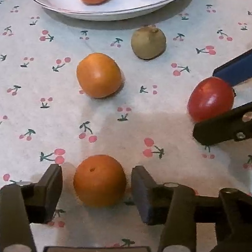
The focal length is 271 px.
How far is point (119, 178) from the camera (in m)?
0.146
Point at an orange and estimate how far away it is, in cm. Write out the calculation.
Position in the image: (100, 180)
Edges: (72, 183), (126, 178)
Span in pixels = sqrt((126 - 72)**2 + (183 - 178)**2) = 54 px
Actual span ~ 3.0 cm
Distance = focal length * actual span / span in pixels = 271 * 3.0 / 54 = 15.1 cm
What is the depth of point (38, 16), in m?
0.277
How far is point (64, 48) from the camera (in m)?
0.245
